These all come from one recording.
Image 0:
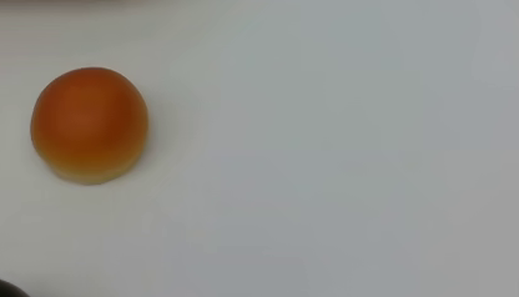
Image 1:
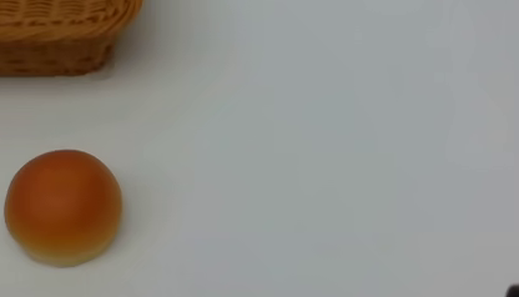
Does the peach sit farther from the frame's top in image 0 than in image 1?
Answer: no
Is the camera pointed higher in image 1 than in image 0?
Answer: yes
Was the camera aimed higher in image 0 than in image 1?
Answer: no
